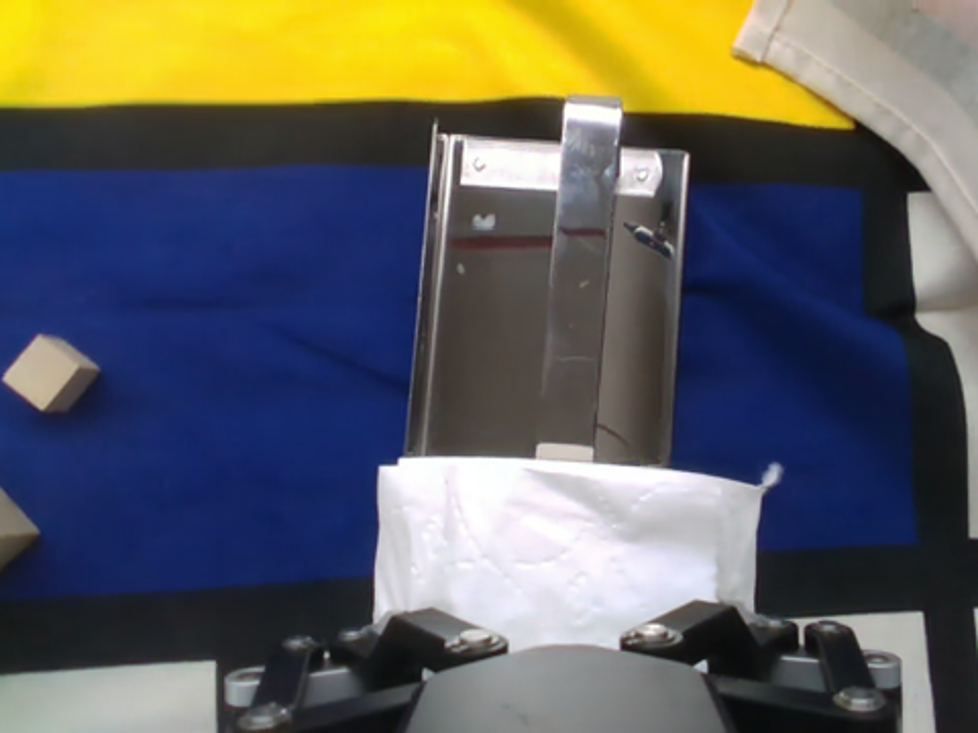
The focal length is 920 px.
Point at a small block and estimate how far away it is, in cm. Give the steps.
Position in the image: (47, 375)
Edges: (29, 401), (72, 347)
Apparent size = √((72 − 29)² + (401 − 347)²) = 69 px
Physical size ≈ 2.3 cm
Depth = focal length × physical size / apparent size = 920 × 2.3 / 69 = 30.7 cm
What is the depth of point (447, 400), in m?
0.35
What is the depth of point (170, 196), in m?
0.35
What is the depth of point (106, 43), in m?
0.36
